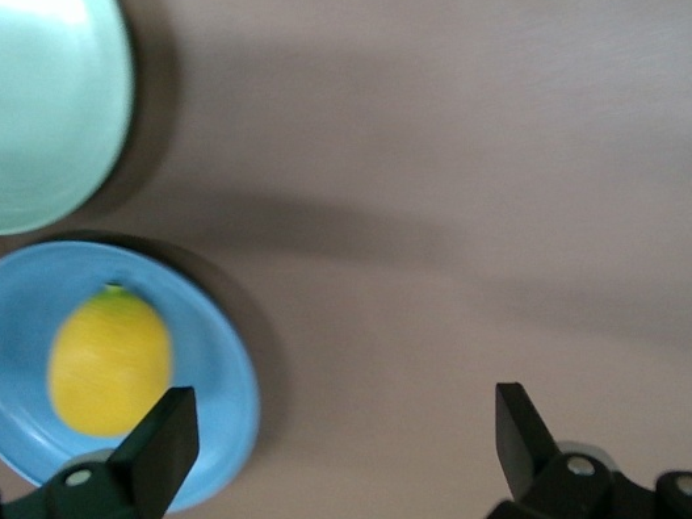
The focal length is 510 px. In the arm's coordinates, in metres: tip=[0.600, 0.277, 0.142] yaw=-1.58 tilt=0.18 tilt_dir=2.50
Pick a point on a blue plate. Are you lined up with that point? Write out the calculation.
Blue plate: at (17, 302)
Where the gripper would land: (387, 241)
Gap right in the image ≈ -0.233 m
Gap up in the image ≈ -0.041 m
Image right, in the arm's axes = (cos(yaw), sin(yaw)) = (cos(-1.58), sin(-1.58)) = (-0.009, -1.000)
Image up, in the arm's axes = (-sin(yaw), cos(yaw)) = (1.000, -0.009)
Move = gap right × image right + gap up × image up = -0.233 × (-0.009, -1.000) + (-0.041) × (1.000, -0.009) = (-0.039, 0.233) m
Target = tip + move = (0.600, 0.277) + (-0.039, 0.233) = (0.561, 0.510) m
Distance to move = √((-0.039)² + 0.233²) = 0.236 m
Lined up (within 0.02 m)? 0.236 ≥ 0.02, so no
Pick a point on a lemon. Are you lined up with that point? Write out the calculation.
Lemon: at (110, 348)
Where the gripper would land: (387, 241)
Gap right in the image ≈ -0.146 m
Gap up in the image ≈ -0.045 m
Image right, in the arm's axes = (cos(yaw), sin(yaw)) = (cos(-1.58), sin(-1.58)) = (-0.009, -1.000)
Image up, in the arm's axes = (-sin(yaw), cos(yaw)) = (1.000, -0.009)
Move = gap right × image right + gap up × image up = -0.146 × (-0.009, -1.000) + (-0.045) × (1.000, -0.009) = (-0.044, 0.146) m
Target = tip + move = (0.600, 0.277) + (-0.044, 0.146) = (0.556, 0.423) m
Distance to move = √((-0.044)² + 0.146²) = 0.152 m
Lined up (within 0.02 m)? 0.152 ≥ 0.02, so no
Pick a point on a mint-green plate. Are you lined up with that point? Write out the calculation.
Mint-green plate: at (43, 45)
Where the gripper would land: (387, 241)
Gap right in the image ≈ -0.191 m
Gap up in the image ≈ 0.114 m
Image right, in the arm's axes = (cos(yaw), sin(yaw)) = (cos(-1.58), sin(-1.58)) = (-0.009, -1.000)
Image up, in the arm's axes = (-sin(yaw), cos(yaw)) = (1.000, -0.009)
Move = gap right × image right + gap up × image up = -0.191 × (-0.009, -1.000) + 0.114 × (1.000, -0.009) = (0.116, 0.190) m
Target = tip + move = (0.600, 0.277) + (0.116, 0.190) = (0.716, 0.467) m
Distance to move = √(0.116² + 0.190²) = 0.223 m
Lined up (within 0.02 m)? 0.223 ≥ 0.02, so no
